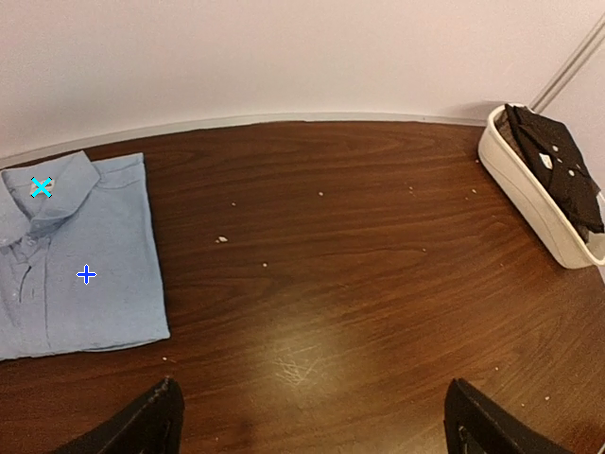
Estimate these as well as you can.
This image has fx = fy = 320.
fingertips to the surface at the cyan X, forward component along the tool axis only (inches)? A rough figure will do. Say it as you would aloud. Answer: Eight inches.
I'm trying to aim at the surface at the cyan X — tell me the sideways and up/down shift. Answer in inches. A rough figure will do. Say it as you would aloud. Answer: Left thirteen inches / up one inch.
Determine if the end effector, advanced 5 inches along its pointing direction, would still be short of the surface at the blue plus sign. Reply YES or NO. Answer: YES.
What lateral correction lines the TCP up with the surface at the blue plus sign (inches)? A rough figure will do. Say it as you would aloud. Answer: Left nine inches.
